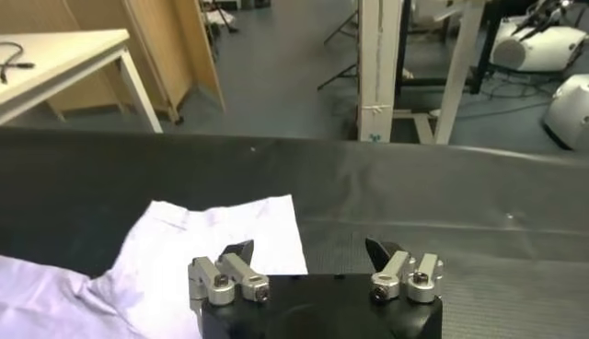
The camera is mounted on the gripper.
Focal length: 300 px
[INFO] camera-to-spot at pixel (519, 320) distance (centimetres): 21
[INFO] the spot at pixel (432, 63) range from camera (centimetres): 245
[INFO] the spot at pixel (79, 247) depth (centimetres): 30
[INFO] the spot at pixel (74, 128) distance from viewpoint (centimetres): 202
